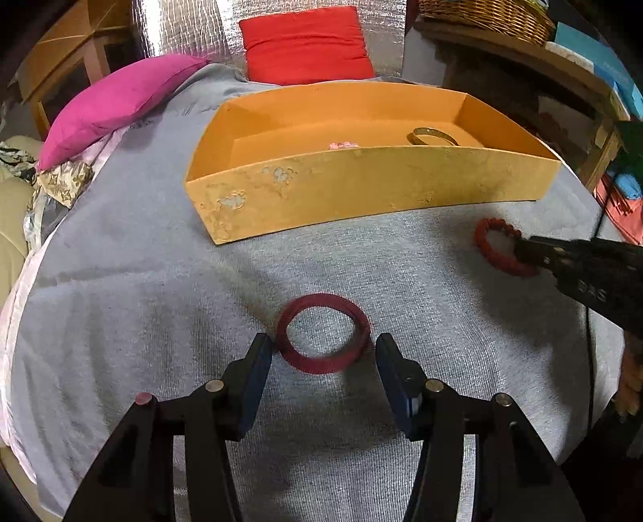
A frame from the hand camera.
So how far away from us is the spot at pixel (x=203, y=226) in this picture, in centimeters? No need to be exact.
Approximately 19 centimeters

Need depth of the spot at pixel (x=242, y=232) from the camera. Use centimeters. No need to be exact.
Approximately 17 centimeters

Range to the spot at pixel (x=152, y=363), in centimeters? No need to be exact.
Approximately 13 centimeters

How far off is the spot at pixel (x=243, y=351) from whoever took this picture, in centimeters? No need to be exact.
Approximately 13 centimeters

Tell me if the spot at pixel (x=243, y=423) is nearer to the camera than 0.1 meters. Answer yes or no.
Yes

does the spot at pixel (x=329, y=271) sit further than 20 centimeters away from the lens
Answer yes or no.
No

